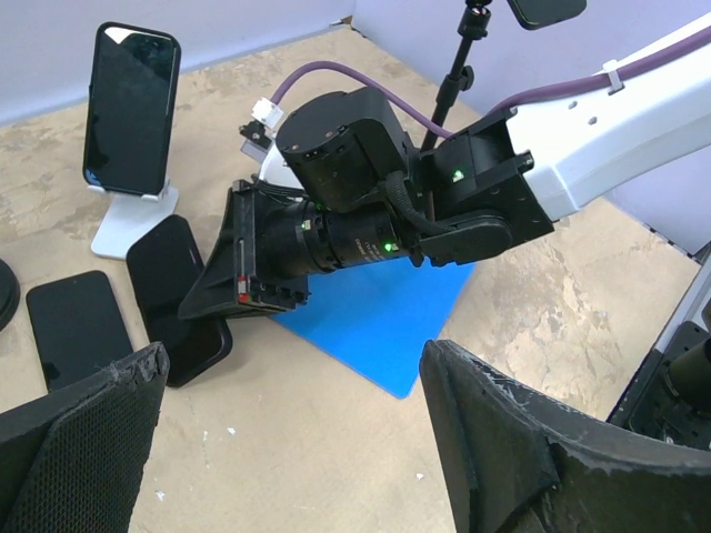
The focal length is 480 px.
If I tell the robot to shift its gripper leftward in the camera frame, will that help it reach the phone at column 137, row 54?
yes
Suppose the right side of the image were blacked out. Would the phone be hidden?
no
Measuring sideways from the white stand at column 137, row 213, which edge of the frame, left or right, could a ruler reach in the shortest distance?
left
